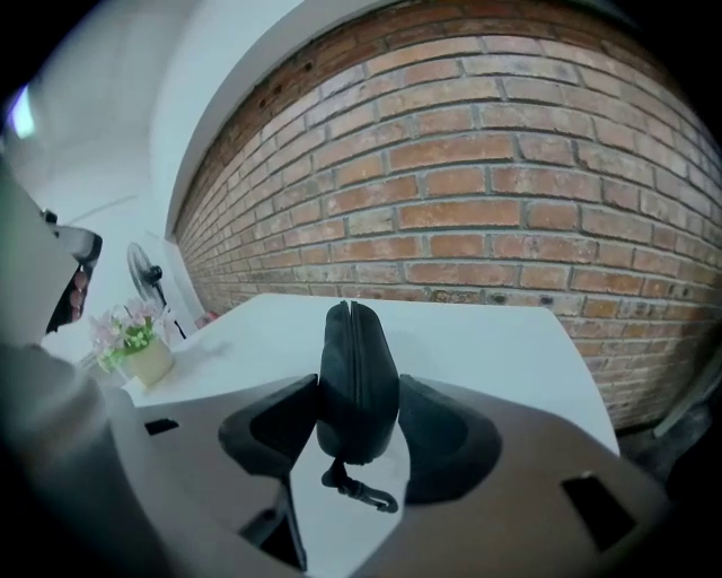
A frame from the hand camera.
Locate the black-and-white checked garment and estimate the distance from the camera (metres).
No black-and-white checked garment visible.
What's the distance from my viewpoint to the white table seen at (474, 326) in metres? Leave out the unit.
0.231
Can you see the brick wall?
Yes.
